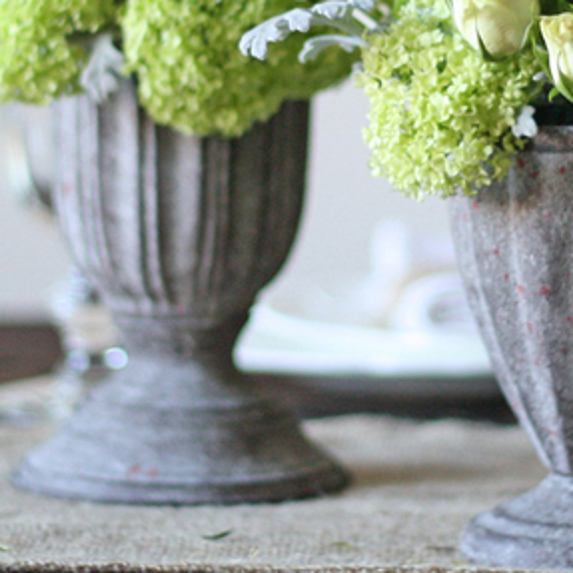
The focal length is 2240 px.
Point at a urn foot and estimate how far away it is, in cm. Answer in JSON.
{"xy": [180, 444], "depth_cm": 82.4}
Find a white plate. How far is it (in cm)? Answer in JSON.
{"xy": [464, 344], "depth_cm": 103.4}
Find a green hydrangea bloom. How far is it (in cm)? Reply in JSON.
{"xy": [210, 38], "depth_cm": 77.4}
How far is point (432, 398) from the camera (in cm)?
104.5
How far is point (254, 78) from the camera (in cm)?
78.4
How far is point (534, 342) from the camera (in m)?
0.713
